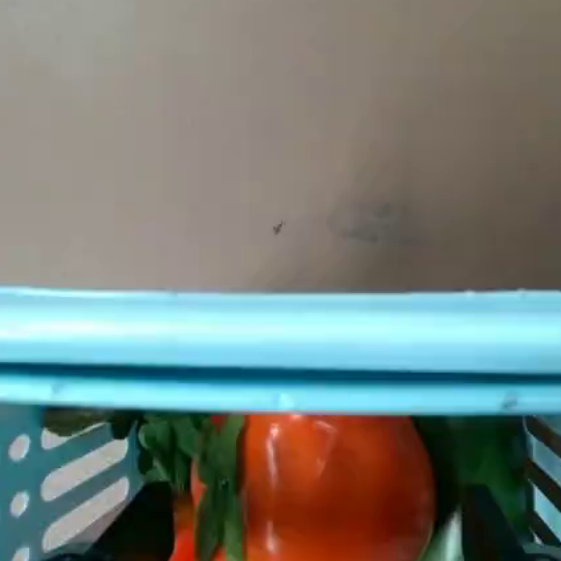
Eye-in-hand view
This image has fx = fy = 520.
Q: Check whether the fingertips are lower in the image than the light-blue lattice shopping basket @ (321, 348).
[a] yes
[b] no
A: a
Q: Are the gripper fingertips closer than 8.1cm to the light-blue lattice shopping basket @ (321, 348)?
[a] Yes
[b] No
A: b
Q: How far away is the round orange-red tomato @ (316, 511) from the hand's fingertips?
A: 0.7in
